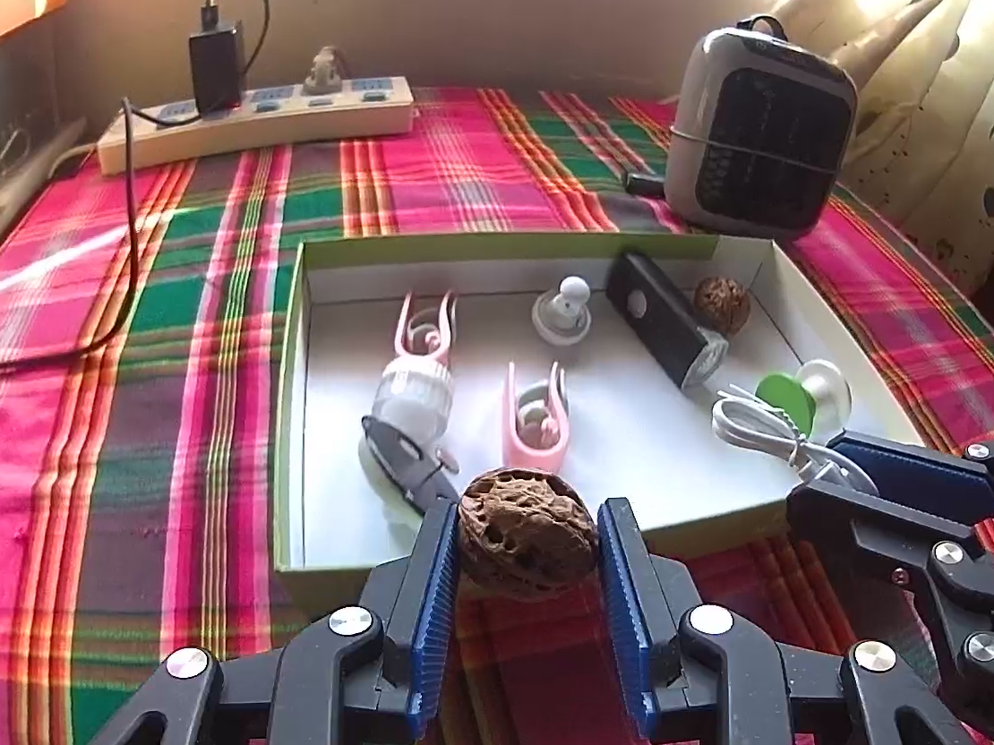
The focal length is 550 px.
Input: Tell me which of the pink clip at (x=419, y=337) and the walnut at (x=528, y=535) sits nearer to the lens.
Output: walnut
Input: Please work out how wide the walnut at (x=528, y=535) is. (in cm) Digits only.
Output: 2.7
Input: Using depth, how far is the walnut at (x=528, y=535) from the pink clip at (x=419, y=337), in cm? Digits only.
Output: 12.8
